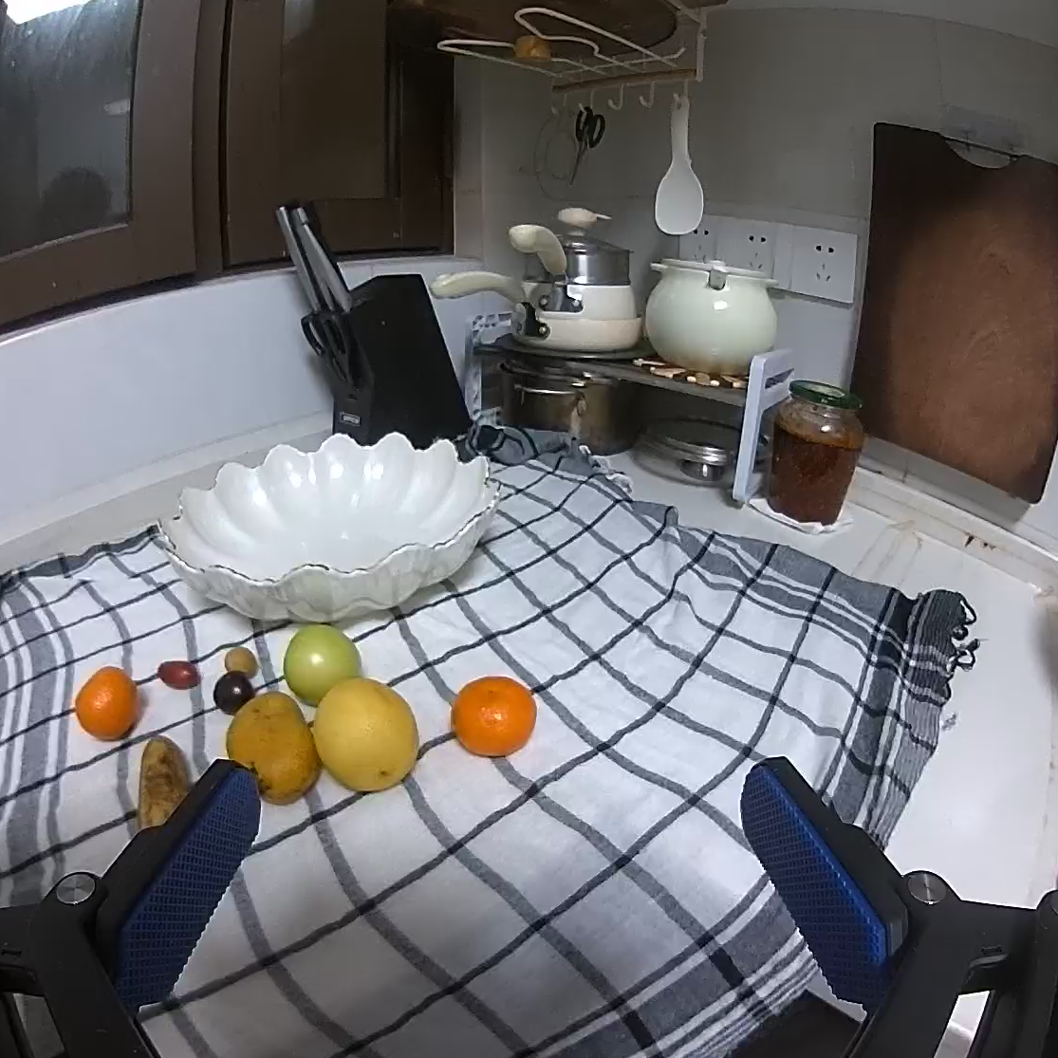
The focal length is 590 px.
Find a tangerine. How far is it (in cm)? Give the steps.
Location: (492, 715)
Edges: (451, 715), (535, 715)
Apparent size = 535 - 451 = 84 px
Actual size ≈ 4.6 cm
Distance from the camera = focal length × actual size / apparent size = 590 × 4.6 / 84 = 32.3 cm
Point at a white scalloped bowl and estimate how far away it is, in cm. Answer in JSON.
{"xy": [340, 531], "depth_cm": 53.8}
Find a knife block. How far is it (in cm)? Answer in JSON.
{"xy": [408, 390], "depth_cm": 63.8}
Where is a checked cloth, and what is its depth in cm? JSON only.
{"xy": [482, 964], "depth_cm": 21.9}
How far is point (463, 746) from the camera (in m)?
0.317
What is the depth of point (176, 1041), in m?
0.163
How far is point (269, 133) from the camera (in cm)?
52.7
